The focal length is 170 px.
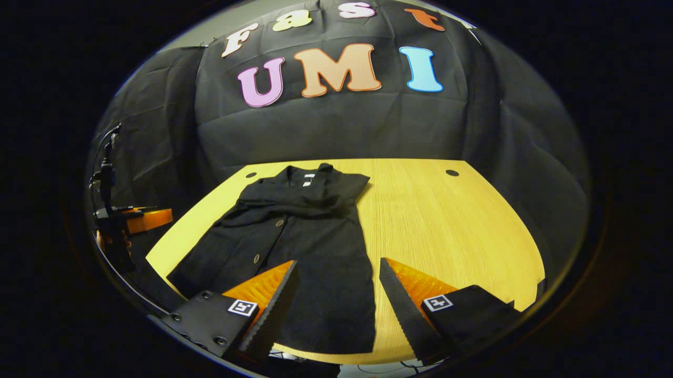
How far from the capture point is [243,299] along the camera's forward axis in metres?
0.077

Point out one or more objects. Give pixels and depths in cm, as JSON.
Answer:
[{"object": "garment", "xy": [299, 236], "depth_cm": 34.1}]

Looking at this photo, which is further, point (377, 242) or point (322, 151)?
point (322, 151)

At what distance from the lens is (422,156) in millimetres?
685

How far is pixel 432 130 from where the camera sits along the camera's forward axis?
1.963 ft

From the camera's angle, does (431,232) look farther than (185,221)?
No

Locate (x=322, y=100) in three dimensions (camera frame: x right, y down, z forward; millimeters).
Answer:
(-40, -537, 644)

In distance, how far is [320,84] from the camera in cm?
59.8

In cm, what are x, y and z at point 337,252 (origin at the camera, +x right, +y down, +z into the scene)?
(1.0, 9.3, 29.5)

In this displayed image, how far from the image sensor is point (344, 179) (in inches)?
21.26

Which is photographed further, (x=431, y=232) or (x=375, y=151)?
(x=375, y=151)

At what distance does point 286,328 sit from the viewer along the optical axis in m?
0.175

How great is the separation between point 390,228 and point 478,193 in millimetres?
345

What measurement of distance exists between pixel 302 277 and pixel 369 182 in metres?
0.393

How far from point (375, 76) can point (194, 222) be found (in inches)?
37.09

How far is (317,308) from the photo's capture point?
0.666ft

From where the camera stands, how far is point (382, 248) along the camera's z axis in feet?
0.963

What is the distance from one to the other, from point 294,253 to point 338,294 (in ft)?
0.396
